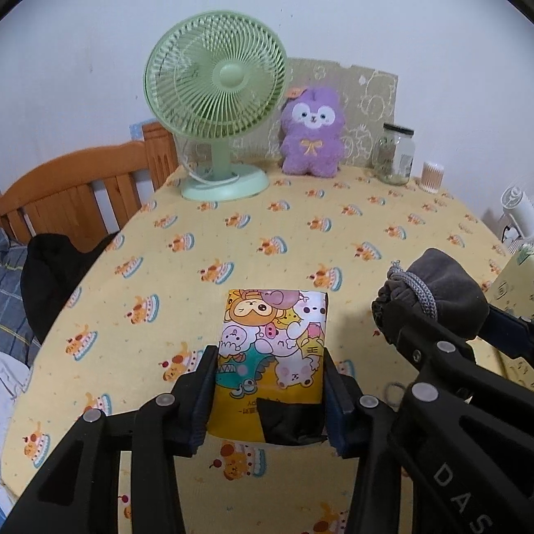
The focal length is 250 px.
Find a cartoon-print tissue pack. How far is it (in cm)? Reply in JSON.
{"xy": [269, 373], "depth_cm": 9.8}
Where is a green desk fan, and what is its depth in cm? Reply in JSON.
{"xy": [215, 73], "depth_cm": 23.5}
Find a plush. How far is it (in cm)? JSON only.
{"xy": [310, 119], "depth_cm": 44.0}
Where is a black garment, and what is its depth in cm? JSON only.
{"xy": [55, 268], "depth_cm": 53.2}
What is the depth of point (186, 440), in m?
0.06
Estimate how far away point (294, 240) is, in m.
0.32
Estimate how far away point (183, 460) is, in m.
0.13
